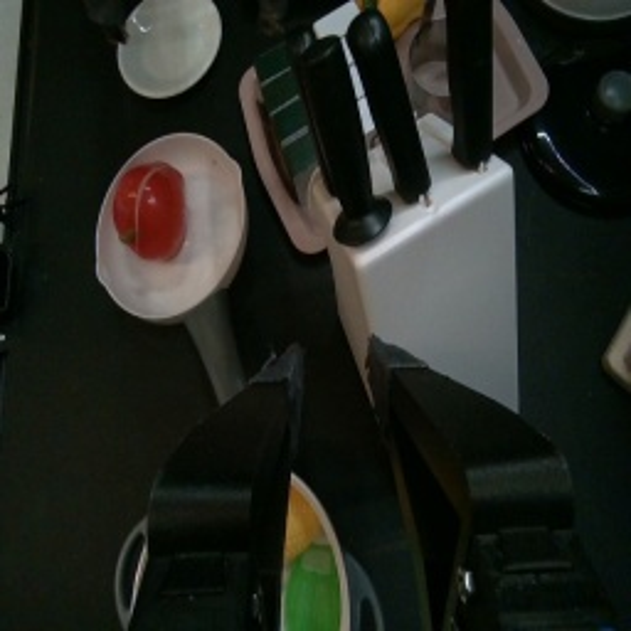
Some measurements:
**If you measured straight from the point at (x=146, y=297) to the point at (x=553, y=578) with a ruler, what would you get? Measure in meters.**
My estimate is 0.313 m.

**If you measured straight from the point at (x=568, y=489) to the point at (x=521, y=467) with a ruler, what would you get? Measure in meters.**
My estimate is 0.009 m.

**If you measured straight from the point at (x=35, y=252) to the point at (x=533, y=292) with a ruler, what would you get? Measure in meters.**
My estimate is 0.426 m.

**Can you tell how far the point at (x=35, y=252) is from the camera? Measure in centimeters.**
Close to 34.9 cm.

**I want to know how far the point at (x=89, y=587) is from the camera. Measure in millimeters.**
Its depth is about 269 mm.

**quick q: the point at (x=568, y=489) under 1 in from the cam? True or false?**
false

